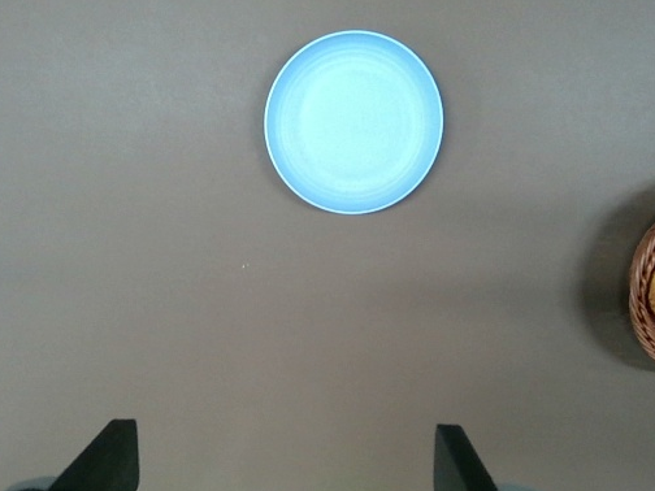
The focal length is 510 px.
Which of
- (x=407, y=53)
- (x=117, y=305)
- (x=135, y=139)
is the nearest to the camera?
(x=407, y=53)

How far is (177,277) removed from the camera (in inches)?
25.03

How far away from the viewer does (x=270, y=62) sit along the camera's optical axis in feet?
1.904

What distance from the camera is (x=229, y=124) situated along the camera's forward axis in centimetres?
59.5

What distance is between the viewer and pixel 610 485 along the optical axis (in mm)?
679

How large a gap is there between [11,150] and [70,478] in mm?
617

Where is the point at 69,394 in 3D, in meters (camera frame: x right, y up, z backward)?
(-0.354, -0.204, -0.674)

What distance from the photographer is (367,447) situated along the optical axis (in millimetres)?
679

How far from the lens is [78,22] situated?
1.891 ft

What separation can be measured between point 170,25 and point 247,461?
22.35 inches

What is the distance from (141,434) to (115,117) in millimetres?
425

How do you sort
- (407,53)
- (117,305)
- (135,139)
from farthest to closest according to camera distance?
1. (117,305)
2. (135,139)
3. (407,53)

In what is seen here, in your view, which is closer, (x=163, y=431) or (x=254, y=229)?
(x=254, y=229)

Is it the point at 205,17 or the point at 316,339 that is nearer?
the point at 205,17

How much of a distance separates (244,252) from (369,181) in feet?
0.580

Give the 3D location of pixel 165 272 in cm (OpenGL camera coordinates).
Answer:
(-20.6, -3.4, -63.5)

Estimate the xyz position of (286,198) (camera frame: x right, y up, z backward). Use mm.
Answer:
(-50, 57, -611)

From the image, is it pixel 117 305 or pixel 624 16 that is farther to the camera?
pixel 117 305

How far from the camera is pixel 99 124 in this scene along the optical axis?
599 millimetres

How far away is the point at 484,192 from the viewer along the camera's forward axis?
0.605 meters

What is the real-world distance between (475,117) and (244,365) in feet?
1.379

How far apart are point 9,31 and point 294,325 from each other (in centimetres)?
48.3

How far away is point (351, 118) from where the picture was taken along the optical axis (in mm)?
585
